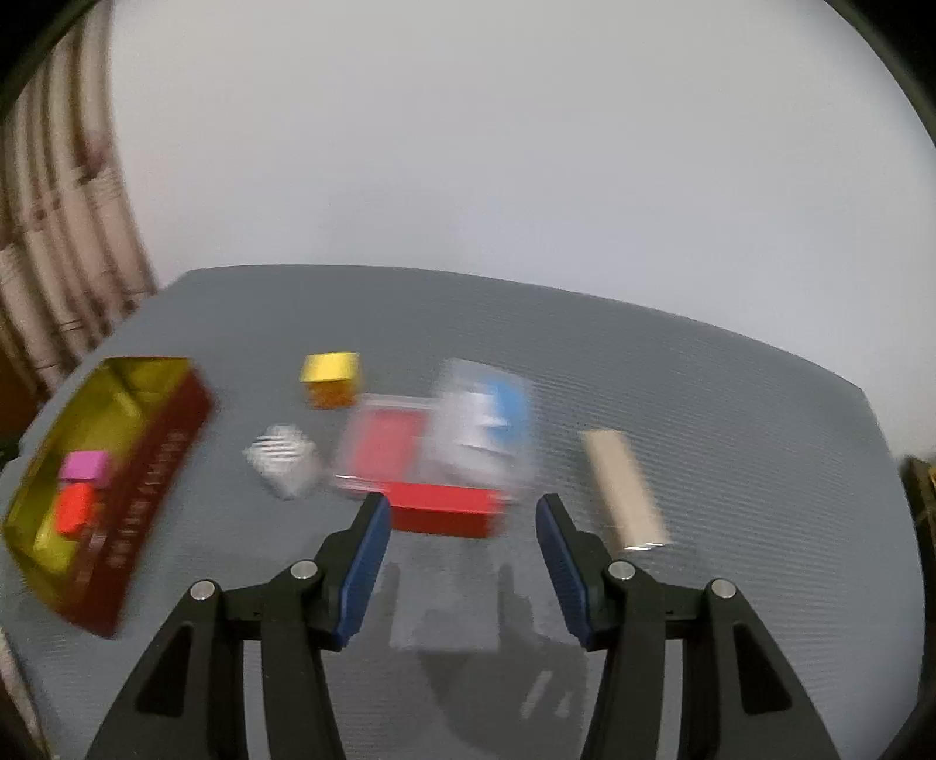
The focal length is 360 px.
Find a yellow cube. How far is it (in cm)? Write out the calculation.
Location: (330, 377)
Endpoints: (330, 352), (330, 409)
Size in pixels = 409 - 352 = 57 px
Real size ~ 4.4 cm
Distance = focal length * real size / size in pixels = 360 * 4.4 / 57 = 27.8 cm
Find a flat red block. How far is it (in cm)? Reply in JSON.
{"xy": [444, 508], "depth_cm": 18.1}
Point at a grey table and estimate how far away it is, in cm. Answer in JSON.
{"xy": [730, 421], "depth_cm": 24.6}
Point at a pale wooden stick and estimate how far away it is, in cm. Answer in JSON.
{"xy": [623, 485], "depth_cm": 19.6}
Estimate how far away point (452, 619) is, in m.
0.162
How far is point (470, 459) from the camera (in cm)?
20.2
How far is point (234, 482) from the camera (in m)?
0.220
